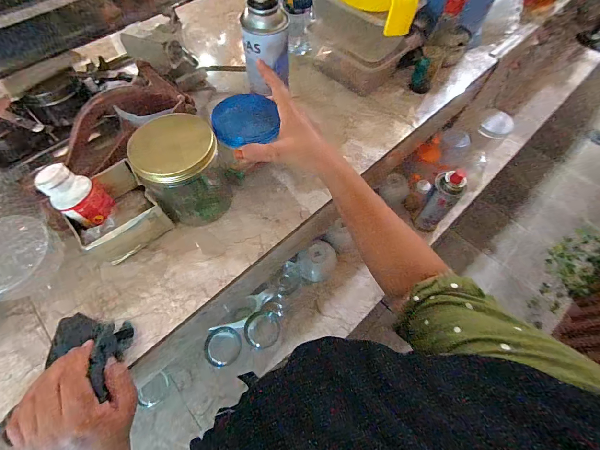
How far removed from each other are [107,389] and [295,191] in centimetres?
32.6

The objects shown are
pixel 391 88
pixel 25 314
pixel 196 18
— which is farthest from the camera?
pixel 196 18

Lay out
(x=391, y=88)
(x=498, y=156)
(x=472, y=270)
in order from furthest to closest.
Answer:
(x=472, y=270), (x=498, y=156), (x=391, y=88)

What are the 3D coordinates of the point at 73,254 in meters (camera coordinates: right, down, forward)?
(-0.291, 0.037, 0.387)

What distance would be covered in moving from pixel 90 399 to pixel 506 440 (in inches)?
15.53

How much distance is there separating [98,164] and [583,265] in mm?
2034

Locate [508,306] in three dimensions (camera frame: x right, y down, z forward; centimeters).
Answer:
(105.4, 41.1, 152.7)

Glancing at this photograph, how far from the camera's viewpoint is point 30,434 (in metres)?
0.288

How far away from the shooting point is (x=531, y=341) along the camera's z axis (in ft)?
0.770

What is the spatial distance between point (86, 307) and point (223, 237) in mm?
182

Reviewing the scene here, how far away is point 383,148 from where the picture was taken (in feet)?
1.636

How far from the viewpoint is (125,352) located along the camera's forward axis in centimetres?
34.2

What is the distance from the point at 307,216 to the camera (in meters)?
0.442

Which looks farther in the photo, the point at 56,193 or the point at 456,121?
the point at 456,121

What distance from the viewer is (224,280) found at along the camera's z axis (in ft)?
1.287

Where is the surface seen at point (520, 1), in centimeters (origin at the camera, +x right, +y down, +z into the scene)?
(46.8, -47.6, 62.3)

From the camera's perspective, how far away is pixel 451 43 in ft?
1.907

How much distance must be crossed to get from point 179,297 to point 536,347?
36.3 cm

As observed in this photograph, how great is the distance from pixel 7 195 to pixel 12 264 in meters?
0.093

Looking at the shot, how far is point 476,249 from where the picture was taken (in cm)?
156.0

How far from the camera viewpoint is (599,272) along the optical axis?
1461mm

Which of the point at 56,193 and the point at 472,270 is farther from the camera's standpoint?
the point at 472,270

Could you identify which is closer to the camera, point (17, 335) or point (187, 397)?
point (17, 335)
